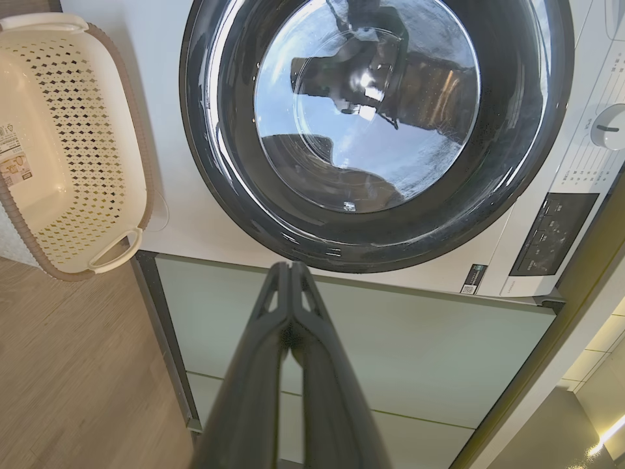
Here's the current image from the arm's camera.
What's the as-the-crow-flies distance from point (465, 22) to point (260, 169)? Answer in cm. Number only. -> 32.6
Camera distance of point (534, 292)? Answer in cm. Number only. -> 57.2
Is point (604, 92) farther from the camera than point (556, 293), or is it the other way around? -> point (556, 293)
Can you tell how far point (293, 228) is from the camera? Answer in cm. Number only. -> 51.2
